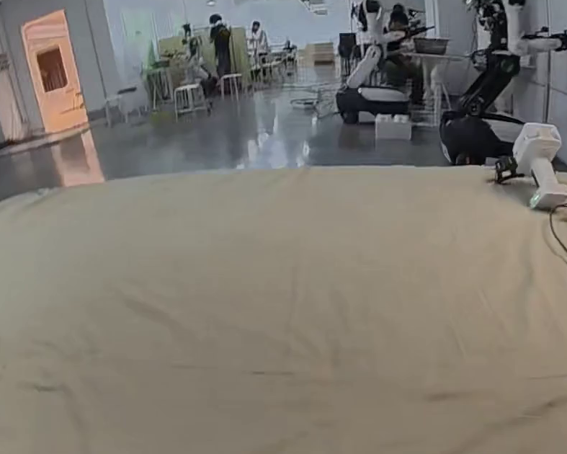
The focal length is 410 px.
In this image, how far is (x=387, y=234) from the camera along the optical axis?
73.6 cm

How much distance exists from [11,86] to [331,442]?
8.331 meters

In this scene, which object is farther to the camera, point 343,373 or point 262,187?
point 262,187

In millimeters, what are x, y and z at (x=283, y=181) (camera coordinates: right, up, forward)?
(1, 118, 1054)

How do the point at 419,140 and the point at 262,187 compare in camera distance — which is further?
the point at 419,140

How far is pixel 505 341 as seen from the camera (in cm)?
46.0

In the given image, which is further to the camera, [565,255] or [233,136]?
[233,136]

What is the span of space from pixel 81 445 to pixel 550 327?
59.6 centimetres

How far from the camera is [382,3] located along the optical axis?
366.5cm

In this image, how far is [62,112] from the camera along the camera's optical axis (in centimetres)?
668.1

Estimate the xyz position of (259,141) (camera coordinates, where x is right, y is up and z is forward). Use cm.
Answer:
(-20.4, 79.4, 377.1)

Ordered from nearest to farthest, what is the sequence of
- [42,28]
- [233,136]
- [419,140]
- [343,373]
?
1. [343,373]
2. [419,140]
3. [233,136]
4. [42,28]

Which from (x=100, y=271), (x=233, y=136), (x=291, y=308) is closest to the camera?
(x=291, y=308)

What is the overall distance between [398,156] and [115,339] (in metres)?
2.840

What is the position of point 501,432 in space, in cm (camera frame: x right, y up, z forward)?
(22.5, -18.7, 33.8)

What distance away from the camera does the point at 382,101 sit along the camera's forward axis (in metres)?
3.858

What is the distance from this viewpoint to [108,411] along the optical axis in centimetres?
38.0

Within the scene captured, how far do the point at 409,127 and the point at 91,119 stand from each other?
18.092ft

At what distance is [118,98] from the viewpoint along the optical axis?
619.9 centimetres

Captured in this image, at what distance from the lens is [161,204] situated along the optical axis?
3.184 ft

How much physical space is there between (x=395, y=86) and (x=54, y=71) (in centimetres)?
586.4

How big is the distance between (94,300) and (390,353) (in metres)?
0.446

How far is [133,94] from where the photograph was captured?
6400mm
